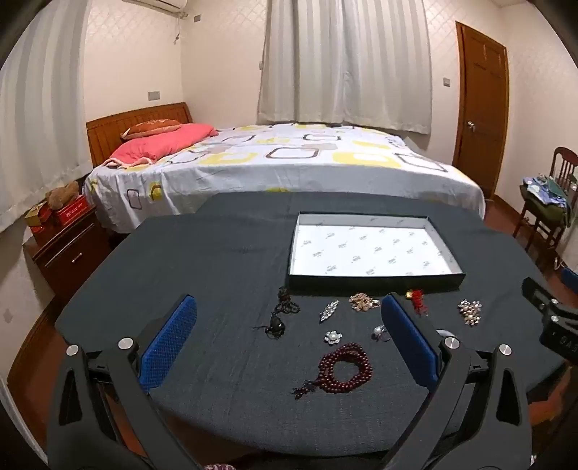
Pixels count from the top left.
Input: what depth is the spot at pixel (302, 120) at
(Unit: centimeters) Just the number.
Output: 185.7
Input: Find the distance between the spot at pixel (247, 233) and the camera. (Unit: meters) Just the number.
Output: 0.499
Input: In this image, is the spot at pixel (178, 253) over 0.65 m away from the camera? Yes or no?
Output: no
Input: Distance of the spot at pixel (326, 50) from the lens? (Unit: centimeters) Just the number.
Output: 146.6
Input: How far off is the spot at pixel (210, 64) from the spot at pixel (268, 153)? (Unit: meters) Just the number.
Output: 1.735
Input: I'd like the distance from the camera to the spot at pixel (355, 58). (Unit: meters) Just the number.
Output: 1.448
